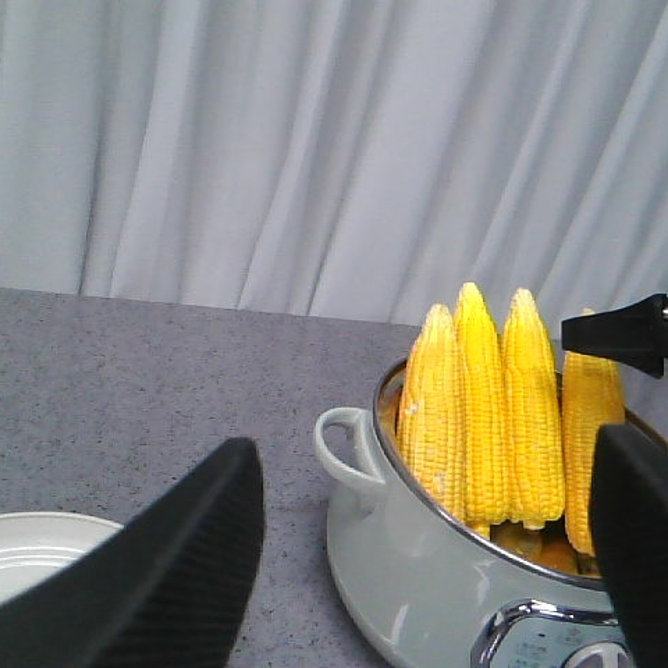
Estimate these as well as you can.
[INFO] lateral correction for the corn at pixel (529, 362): right
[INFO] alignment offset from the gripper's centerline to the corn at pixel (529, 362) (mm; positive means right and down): +86, +165
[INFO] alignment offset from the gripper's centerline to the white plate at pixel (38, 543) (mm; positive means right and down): -233, +219
